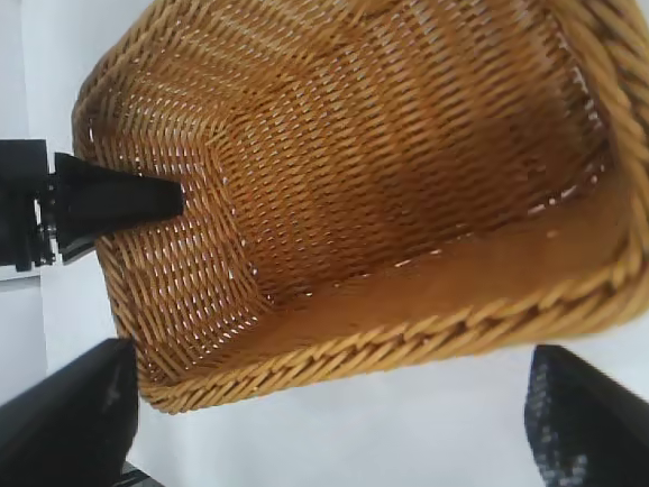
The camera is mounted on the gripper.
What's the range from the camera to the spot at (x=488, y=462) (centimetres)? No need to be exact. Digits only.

29

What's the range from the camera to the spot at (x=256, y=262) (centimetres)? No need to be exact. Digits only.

39

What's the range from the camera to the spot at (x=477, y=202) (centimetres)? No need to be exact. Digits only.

28

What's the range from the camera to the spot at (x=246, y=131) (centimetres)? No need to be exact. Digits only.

38

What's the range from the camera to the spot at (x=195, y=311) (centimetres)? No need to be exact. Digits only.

35

